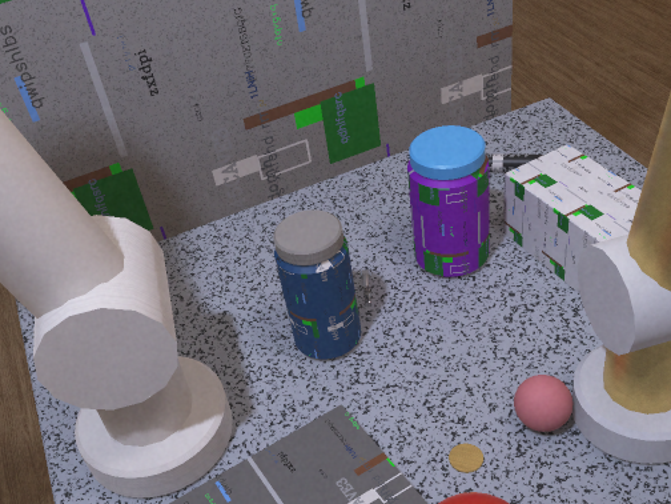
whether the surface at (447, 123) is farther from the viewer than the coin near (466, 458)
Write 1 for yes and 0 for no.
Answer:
1
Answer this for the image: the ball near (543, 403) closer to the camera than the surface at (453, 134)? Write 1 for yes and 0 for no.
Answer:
1
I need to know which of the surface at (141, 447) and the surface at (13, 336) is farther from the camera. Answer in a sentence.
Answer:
That's the surface at (13, 336).
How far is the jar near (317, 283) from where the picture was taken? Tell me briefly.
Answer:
65.9 cm from the camera.
